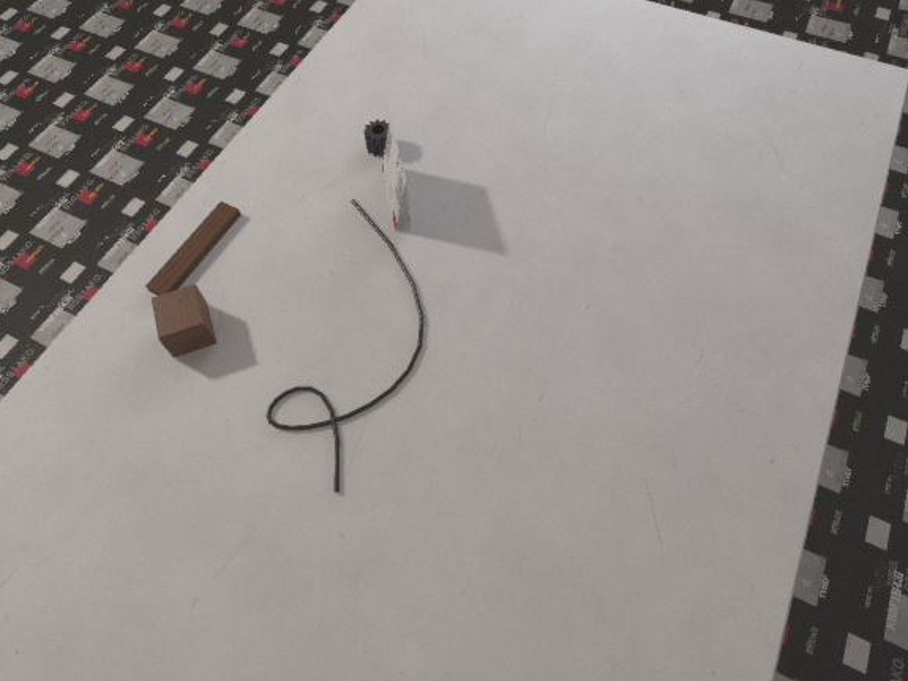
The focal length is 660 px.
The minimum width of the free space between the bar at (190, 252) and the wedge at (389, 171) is 5.4 inches.
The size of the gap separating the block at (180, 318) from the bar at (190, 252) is 0.7 inches.
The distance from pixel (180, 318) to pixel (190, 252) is 3.5 inches.
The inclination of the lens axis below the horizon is 62°.
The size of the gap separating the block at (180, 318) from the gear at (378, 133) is 8.5 inches.
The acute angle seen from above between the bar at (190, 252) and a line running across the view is 62°.
